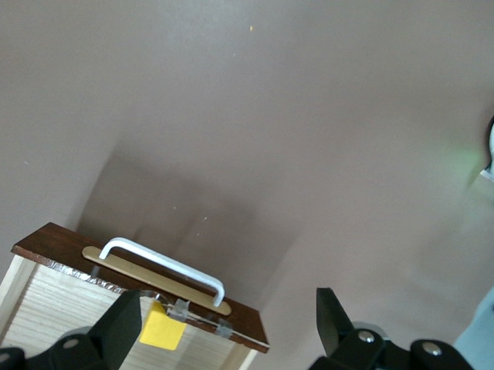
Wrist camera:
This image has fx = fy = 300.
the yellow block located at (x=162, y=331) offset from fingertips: left: 9.5cm / down: 14.5cm / forward: 19.2cm
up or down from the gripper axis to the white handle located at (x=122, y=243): down
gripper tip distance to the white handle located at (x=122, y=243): 24.3cm
